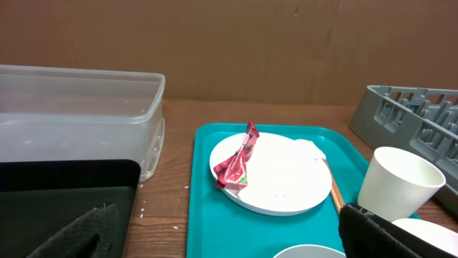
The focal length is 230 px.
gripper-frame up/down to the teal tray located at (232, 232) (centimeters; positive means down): 16
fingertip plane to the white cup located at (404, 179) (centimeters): 14
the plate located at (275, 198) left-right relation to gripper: right
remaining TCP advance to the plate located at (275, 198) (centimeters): 18
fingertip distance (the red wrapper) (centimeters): 22
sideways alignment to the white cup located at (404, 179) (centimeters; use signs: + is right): 20
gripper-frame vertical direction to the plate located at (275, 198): down
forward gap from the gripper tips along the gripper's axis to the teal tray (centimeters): 12
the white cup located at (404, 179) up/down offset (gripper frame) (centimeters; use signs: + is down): 9
